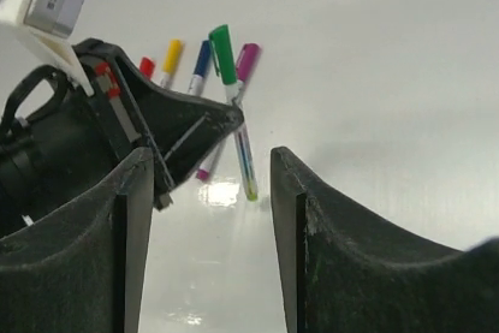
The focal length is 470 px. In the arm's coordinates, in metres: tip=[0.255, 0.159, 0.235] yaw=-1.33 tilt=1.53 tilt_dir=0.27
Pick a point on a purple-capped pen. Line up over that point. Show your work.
Purple-capped pen: pixel (250, 52)
Going straight down, the gripper lands at: (384, 302)
Error right in the image ≈ -0.076 m
Error up in the image ≈ 0.236 m
Image right, in the arm's axes = (cos(yaw), sin(yaw)) = (cos(-1.33), sin(-1.33)) = (0.238, -0.971)
Image up, in the arm's axes = (-sin(yaw), cos(yaw)) = (0.971, 0.238)
Move = error right × image right + error up × image up = -0.076 × (0.238, -0.971) + 0.236 × (0.971, 0.238) = (0.211, 0.130) m
Target = tip + move = (0.255, 0.159) + (0.211, 0.130) = (0.466, 0.289) m
Length of the move = √(0.211² + 0.130²) = 0.248 m
Lined up before moving (within 0.02 m)? 0.248 ≥ 0.02, so no
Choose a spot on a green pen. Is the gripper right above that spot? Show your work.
Green pen: pixel (250, 190)
Going straight down, the gripper lands at: (384, 302)
Error right in the image ≈ -0.085 m
Error up in the image ≈ 0.094 m
Image right, in the arm's axes = (cos(yaw), sin(yaw)) = (cos(-1.33), sin(-1.33)) = (0.238, -0.971)
Image up, in the arm's axes = (-sin(yaw), cos(yaw)) = (0.971, 0.238)
Move = error right × image right + error up × image up = -0.085 × (0.238, -0.971) + 0.094 × (0.971, 0.238) = (0.071, 0.105) m
Target = tip + move = (0.255, 0.159) + (0.071, 0.105) = (0.326, 0.264) m
Length of the move = √(0.071² + 0.105²) = 0.127 m
Lined up (within 0.02 m)? 0.127 ≥ 0.02, so no
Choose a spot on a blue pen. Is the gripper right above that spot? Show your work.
Blue pen: pixel (202, 61)
Going straight down, the gripper lands at: (384, 302)
Error right in the image ≈ -0.129 m
Error up in the image ≈ 0.247 m
Image right, in the arm's axes = (cos(yaw), sin(yaw)) = (cos(-1.33), sin(-1.33)) = (0.238, -0.971)
Image up, in the arm's axes = (-sin(yaw), cos(yaw)) = (0.971, 0.238)
Move = error right × image right + error up × image up = -0.129 × (0.238, -0.971) + 0.247 × (0.971, 0.238) = (0.209, 0.184) m
Target = tip + move = (0.255, 0.159) + (0.209, 0.184) = (0.464, 0.343) m
Length of the move = √(0.209² + 0.184²) = 0.278 m
Lined up (within 0.02 m)? 0.278 ≥ 0.02, so no
